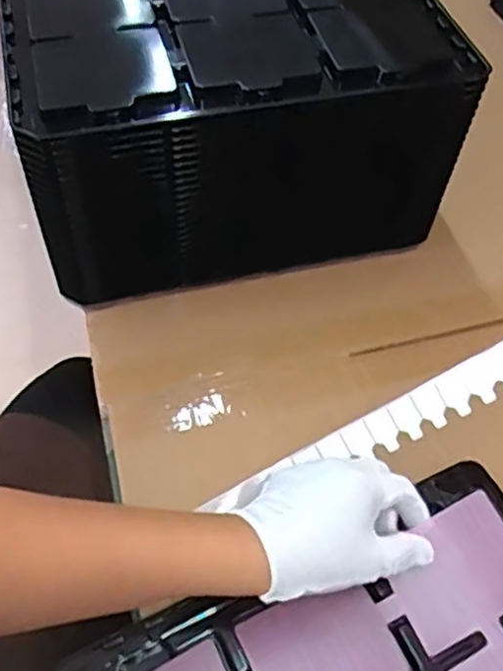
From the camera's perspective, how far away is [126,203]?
1.643ft

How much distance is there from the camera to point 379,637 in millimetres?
452

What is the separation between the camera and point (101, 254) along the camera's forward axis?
0.542 m

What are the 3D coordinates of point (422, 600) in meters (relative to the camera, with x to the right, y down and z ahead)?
(0.113, 0.175, 0.466)

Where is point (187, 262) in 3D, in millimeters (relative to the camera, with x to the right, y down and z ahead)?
(-54, -62, 574)

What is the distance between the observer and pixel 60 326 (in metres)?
1.450

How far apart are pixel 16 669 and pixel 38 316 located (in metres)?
1.066

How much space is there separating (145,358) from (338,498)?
0.208m

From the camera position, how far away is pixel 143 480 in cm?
51.6

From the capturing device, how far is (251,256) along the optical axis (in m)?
0.589

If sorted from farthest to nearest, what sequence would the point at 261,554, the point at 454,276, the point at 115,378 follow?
1. the point at 454,276
2. the point at 115,378
3. the point at 261,554

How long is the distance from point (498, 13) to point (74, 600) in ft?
2.798

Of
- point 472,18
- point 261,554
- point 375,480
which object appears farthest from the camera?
point 472,18

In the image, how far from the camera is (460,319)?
0.604 metres

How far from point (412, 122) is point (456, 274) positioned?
0.176m

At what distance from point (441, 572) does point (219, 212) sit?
30.6 centimetres

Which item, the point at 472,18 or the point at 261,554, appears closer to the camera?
the point at 261,554

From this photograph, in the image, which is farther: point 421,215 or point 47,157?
point 421,215

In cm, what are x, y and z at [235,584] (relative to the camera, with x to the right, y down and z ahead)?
(-0.9, 14.3, 40.5)

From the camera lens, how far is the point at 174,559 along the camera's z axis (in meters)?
0.398

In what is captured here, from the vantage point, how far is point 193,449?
1.741 ft

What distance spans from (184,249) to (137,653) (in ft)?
0.968

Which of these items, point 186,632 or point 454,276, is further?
point 454,276
